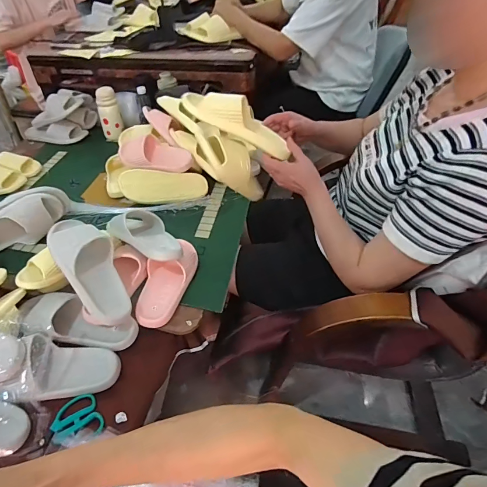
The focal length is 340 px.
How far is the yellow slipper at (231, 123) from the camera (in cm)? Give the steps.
Edge pixels: (182, 97), (290, 154)
Physical size across the line of sight ≈ 25.4 cm
Apparent size = √((290 − 182)² + (154 − 97)²) = 122 px
Distance from the camera = focal length × physical size / apparent size = 340 × 25.4 / 122 = 70.8 cm
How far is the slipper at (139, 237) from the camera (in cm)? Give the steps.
Edge pixels: (116, 215), (181, 256)
Physical size across the line of sight ≈ 18.5 cm
Apparent size = √((181 − 116)² + (256 − 215)²) = 77 px
Distance from the camera = focal length × physical size / apparent size = 340 × 18.5 / 77 = 81.7 cm
